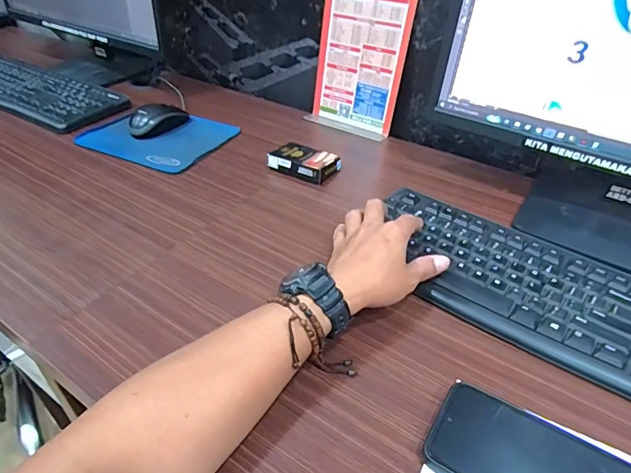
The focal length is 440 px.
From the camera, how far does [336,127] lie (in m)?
0.804

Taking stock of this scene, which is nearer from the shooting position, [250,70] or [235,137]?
[235,137]

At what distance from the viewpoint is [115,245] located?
500 mm

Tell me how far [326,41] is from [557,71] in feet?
1.234

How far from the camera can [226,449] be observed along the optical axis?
296 millimetres

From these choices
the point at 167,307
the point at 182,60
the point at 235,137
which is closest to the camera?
the point at 167,307

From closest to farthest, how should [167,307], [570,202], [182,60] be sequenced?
[167,307], [570,202], [182,60]

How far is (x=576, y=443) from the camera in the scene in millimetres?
321

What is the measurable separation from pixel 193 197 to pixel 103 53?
0.622 m

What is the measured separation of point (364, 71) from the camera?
744 mm

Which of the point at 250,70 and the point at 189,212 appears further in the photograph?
the point at 250,70

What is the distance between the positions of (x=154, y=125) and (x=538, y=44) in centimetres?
54.7

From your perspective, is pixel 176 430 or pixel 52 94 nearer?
pixel 176 430

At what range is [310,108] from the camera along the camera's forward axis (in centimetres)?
84.5

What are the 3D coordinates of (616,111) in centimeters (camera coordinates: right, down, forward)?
(31.6, -12.9, 50.3)

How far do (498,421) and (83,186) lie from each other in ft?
1.899

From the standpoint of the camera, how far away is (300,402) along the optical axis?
351mm

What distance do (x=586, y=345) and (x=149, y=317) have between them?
1.320ft

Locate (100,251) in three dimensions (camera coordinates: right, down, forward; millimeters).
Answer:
(-248, 19, 489)

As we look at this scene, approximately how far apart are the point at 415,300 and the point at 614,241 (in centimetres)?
25.6

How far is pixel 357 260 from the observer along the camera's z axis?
39.0cm

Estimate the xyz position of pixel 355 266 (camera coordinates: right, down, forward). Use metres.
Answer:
(0.033, 0.028, 0.383)

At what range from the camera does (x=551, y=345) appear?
1.309ft
